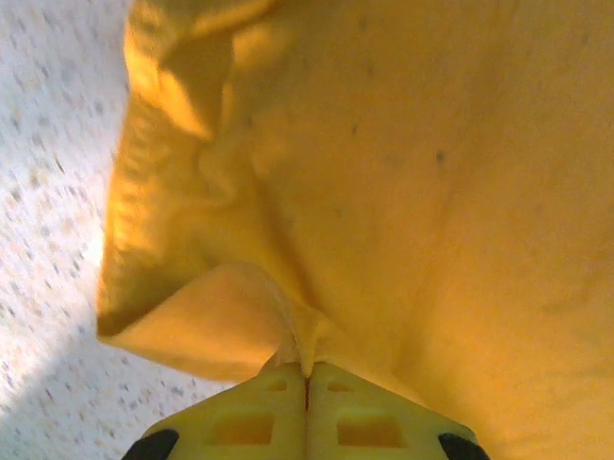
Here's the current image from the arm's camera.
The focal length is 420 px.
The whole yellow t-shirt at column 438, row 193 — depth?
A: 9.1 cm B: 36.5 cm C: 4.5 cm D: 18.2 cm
D
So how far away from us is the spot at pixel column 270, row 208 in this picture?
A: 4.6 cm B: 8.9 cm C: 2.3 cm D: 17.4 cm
D
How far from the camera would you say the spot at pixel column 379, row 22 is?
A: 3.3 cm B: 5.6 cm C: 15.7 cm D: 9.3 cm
C
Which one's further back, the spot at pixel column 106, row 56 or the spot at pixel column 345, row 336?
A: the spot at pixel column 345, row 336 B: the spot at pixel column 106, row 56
A
